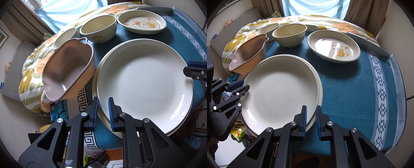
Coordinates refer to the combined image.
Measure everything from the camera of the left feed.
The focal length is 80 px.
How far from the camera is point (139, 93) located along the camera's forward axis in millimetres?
127

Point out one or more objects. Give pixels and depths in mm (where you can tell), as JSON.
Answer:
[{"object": "big white plate", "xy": [144, 82], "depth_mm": 130}, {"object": "cream bowl", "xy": [99, 29]}, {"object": "duck plate", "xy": [142, 24], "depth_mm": 197}, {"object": "flowery blanket", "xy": [32, 72]}, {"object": "pink dish", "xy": [70, 72], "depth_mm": 214}]

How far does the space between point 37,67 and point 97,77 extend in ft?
2.49

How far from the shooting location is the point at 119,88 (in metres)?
0.14

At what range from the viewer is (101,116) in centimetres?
10.8

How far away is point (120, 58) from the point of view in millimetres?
150

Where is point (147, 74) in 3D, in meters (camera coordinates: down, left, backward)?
(-0.011, -0.085, -0.134)

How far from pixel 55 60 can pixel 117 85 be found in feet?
0.61

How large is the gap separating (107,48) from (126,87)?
120 mm

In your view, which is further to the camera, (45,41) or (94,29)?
(45,41)

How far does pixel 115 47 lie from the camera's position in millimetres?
151

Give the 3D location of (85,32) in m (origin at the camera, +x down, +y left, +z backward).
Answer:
(-0.142, 0.055, -0.207)

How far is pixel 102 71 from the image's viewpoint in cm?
14.1

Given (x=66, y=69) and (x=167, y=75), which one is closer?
(x=167, y=75)

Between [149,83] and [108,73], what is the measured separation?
0.08 m

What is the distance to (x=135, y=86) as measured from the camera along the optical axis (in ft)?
0.44

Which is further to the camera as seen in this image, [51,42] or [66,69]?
[51,42]

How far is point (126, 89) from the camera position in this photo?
13.7cm
